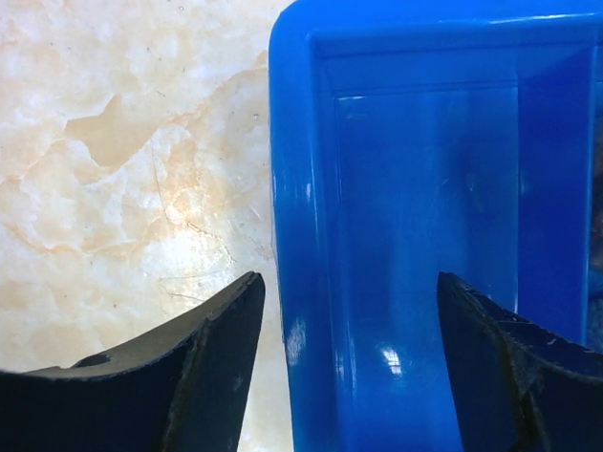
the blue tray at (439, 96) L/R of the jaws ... Right.
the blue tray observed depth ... 0.181 m.
